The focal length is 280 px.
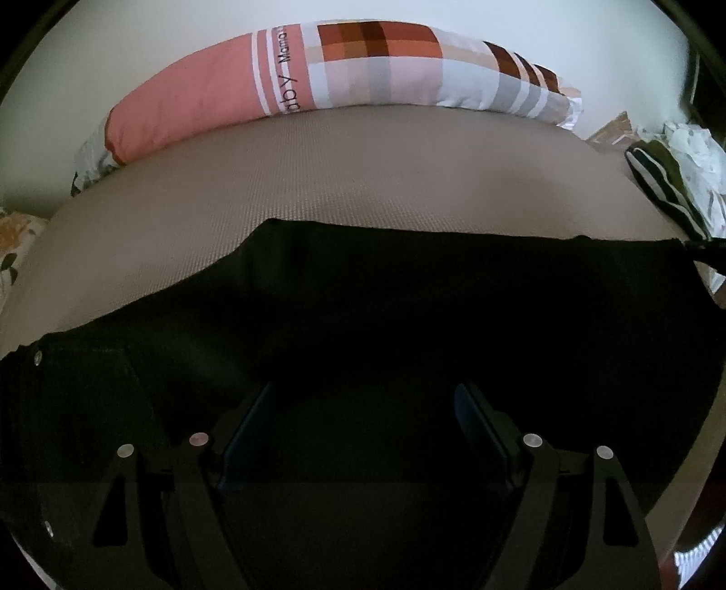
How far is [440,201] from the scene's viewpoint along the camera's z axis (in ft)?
0.693

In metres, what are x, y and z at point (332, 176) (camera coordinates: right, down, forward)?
(-0.028, -0.117, 0.230)

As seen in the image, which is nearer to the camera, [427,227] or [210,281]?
[210,281]

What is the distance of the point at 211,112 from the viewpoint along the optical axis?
0.297m

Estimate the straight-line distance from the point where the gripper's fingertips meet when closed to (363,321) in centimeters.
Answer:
2.9

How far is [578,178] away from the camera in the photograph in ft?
0.889

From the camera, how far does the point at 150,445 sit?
3.88 inches

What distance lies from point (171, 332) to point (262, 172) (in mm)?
186

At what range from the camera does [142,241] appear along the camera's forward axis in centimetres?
19.3

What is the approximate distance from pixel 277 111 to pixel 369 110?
0.447ft

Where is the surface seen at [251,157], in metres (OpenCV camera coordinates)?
(-0.124, -0.166, 0.260)

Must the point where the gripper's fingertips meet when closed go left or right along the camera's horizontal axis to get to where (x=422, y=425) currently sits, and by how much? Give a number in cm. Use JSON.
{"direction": "right", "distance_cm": 2.7}

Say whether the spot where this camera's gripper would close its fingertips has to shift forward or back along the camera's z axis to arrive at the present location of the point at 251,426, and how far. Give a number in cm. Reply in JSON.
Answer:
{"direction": "back", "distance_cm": 4.2}

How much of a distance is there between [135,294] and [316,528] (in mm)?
198

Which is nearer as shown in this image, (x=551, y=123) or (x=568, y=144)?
(x=568, y=144)

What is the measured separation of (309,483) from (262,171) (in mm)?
262

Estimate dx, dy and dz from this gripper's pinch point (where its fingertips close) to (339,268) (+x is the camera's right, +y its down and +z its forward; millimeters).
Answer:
(-12, -55, 14)

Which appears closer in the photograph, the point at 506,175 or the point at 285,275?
the point at 285,275

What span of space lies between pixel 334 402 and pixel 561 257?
6.83 inches

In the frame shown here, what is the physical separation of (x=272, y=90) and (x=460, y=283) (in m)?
0.372

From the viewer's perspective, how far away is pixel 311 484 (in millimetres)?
99

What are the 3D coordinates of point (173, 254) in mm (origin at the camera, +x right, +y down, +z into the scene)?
(-150, -42, 181)

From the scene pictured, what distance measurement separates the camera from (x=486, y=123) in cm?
33.9

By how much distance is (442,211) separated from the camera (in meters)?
0.204

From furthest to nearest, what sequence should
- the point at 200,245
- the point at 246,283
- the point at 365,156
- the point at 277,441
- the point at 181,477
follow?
the point at 365,156 > the point at 200,245 > the point at 246,283 > the point at 277,441 > the point at 181,477

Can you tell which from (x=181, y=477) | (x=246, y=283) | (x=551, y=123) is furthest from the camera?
(x=551, y=123)

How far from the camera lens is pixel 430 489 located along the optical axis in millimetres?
98
